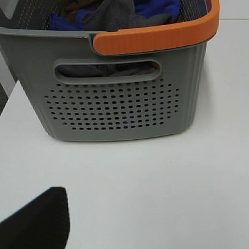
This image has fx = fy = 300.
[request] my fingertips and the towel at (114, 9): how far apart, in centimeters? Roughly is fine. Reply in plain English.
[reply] From the end effector fingertips to the towel at (114, 9) it is 39 cm.
